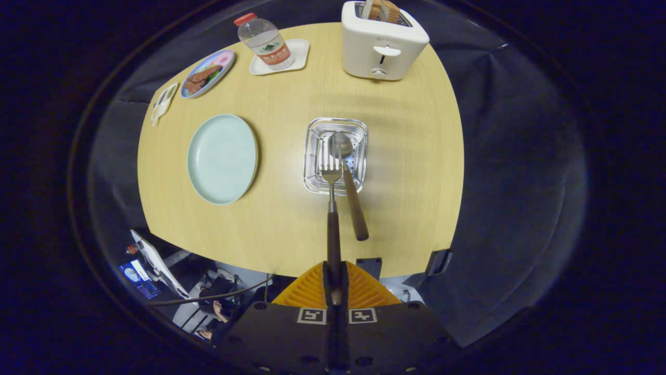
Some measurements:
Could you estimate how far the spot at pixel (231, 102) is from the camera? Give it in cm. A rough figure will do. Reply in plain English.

The spot at pixel (231, 102) sits about 27 cm away.

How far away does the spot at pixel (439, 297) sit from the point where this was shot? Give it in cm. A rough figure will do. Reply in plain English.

The depth is 60 cm.

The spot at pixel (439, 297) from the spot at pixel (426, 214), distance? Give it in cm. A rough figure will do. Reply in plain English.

Looks like 79 cm.

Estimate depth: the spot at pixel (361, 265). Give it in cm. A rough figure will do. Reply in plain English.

About 31 cm.

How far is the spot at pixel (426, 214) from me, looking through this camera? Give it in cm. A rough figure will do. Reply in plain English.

30 cm.

